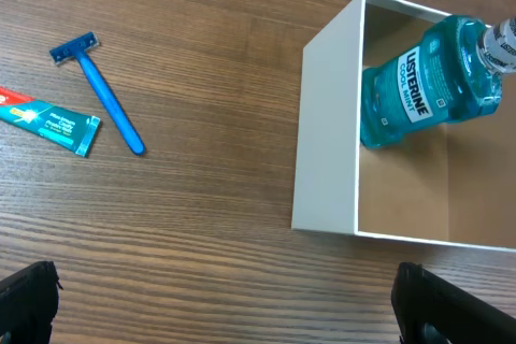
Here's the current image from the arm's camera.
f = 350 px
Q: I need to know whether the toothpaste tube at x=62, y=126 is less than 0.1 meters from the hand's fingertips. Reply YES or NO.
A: NO
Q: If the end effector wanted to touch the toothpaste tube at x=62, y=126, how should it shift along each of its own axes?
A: left 0.133 meters, down 0.030 meters, forward 0.192 meters
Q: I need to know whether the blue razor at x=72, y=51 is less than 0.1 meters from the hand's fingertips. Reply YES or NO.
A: NO
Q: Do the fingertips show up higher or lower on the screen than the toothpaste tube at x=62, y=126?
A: lower
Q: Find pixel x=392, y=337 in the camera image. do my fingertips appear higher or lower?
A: higher
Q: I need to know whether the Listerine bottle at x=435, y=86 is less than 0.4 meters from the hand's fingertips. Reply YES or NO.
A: YES
